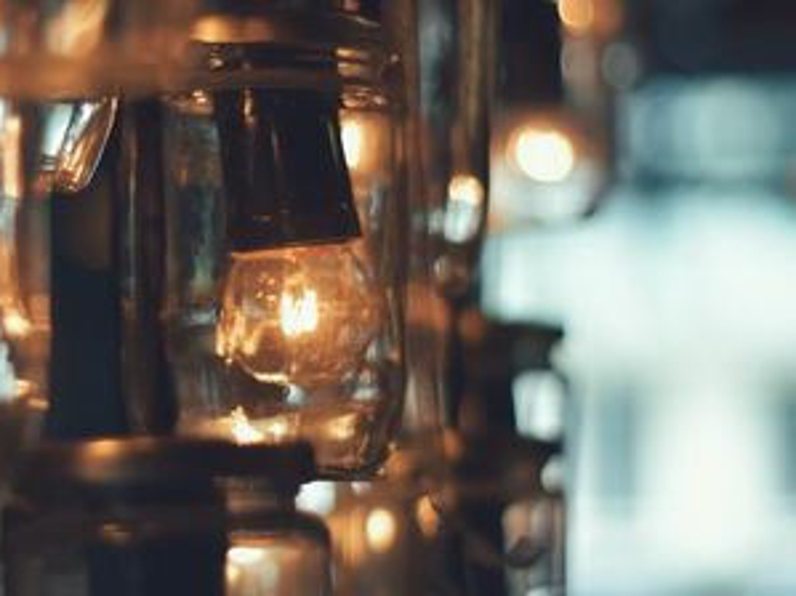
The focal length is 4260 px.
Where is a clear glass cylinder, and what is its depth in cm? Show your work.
Pixel: (286, 246)
Opposite edges: (275, 22), (328, 474)
Apparent size = √((328 − 275)² + (474 − 22)²) = 455 px
True size ≈ 12.5 cm
Depth = focal length × true size ÷ apparent size = 4260 × 12.5 ÷ 455 = 117.0 cm
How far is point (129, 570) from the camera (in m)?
1.10
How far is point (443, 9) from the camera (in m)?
1.35
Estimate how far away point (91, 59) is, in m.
1.10
